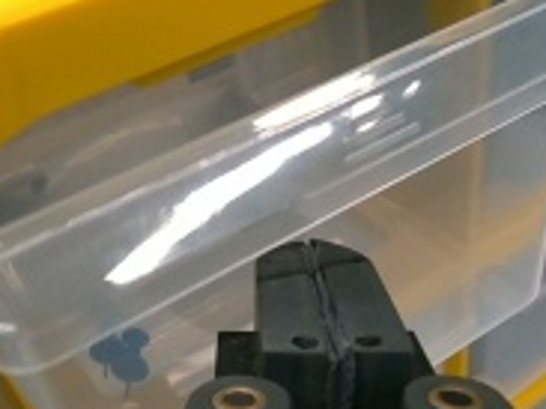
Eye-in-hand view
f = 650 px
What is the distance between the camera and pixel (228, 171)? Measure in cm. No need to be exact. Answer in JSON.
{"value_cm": 9}

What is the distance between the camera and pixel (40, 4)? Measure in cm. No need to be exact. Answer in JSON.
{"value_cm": 9}

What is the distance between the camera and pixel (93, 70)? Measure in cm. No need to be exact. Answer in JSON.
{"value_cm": 10}

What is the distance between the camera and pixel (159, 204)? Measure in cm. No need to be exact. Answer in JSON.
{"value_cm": 8}

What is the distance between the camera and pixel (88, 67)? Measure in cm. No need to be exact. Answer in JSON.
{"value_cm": 10}

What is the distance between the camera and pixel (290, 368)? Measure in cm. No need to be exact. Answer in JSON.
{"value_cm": 8}

